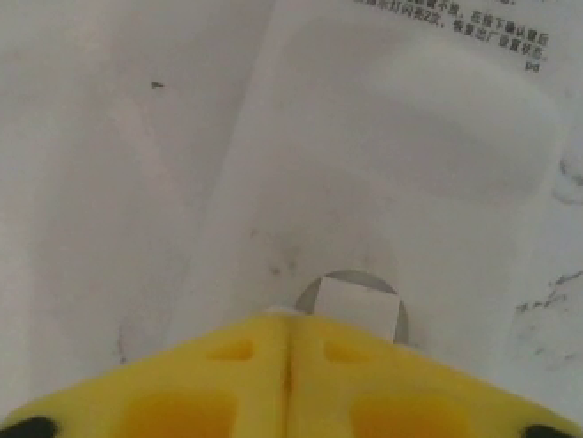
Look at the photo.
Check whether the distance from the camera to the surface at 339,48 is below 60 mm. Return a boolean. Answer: false
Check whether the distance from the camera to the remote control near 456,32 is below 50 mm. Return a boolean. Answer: false
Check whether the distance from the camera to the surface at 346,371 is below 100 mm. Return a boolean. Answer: true
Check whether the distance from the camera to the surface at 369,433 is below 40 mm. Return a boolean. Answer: false
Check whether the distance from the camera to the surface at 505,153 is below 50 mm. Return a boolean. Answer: false
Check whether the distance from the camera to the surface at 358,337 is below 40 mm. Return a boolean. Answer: false
